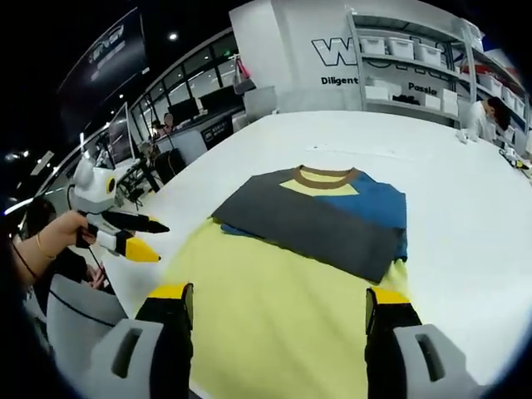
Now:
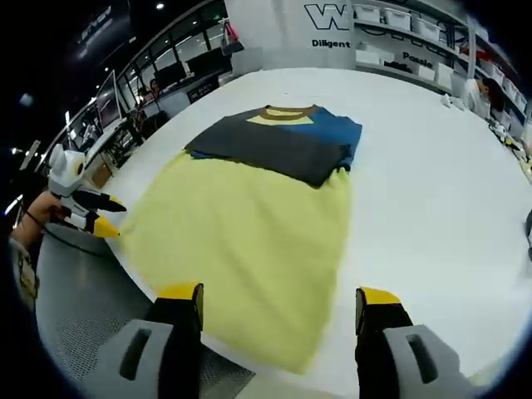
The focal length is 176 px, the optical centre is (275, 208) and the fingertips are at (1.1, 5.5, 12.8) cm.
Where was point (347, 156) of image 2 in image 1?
[402, 243]
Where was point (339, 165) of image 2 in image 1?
[397, 257]
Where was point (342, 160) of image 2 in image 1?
[400, 250]
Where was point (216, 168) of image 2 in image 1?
[255, 251]
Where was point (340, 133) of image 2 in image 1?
[389, 209]
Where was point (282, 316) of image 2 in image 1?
out of view
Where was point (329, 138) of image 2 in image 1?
[380, 217]
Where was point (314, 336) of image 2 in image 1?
out of view
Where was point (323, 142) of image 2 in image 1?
[376, 224]
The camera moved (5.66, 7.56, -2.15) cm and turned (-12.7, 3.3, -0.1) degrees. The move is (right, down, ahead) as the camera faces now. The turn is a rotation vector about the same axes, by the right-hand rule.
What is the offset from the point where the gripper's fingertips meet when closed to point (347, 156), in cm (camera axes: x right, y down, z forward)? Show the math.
In image 1: (402, 243)
Lens distortion: too large to triangulate
Depth ≈ 22.3 cm
Right of the camera ≈ 9.9 cm
Down from the camera ≈ -7.2 cm
Offset = (right, down, depth) − fingertips = (9.9, -7.2, 22.3) − (1.1, 5.5, 12.8) = (8.8, -12.7, 9.5) cm
Is that point where the fingertips would close? no
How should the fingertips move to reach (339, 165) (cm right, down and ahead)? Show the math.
In image 1: (397, 257)
Lens distortion: too large to triangulate
Depth ≈ 21.4 cm
Right of the camera ≈ 8.3 cm
Down from the camera ≈ -5.5 cm
Offset = (right, down, depth) − fingertips = (8.3, -5.5, 21.4) − (1.1, 5.5, 12.8) = (7.2, -11.0, 8.6) cm
Is that point where the fingertips would close? no
